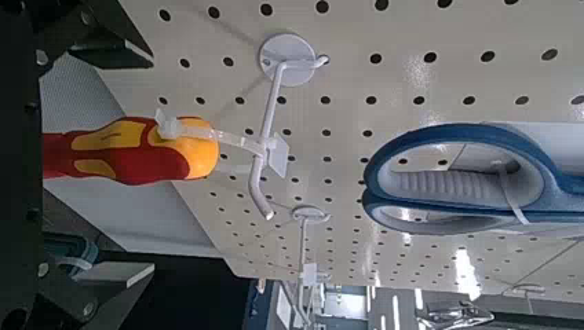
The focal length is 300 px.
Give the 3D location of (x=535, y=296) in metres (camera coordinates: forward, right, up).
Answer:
(0.403, 0.328, -0.174)

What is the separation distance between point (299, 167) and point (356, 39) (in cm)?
11.6

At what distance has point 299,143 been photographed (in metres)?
0.228

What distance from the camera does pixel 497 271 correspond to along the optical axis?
364mm

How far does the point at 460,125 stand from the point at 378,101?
10.4 centimetres

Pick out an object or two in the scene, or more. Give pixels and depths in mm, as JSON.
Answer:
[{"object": "white hook", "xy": [265, 151], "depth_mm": 128}]

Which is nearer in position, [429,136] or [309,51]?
[429,136]

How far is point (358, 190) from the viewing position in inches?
10.39

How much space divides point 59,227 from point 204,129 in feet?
1.591

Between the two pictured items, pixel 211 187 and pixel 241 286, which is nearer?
pixel 211 187

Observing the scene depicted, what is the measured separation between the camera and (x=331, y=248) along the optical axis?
1.189 feet

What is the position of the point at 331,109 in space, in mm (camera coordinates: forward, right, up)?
(198, 25, 39)

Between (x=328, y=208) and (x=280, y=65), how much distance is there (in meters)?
0.164

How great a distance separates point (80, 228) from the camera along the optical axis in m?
0.496

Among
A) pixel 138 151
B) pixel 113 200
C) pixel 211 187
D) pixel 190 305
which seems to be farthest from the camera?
pixel 190 305

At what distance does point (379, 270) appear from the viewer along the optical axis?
40.1 cm

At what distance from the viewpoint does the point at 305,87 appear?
0.615 ft

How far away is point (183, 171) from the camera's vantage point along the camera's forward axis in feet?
0.396
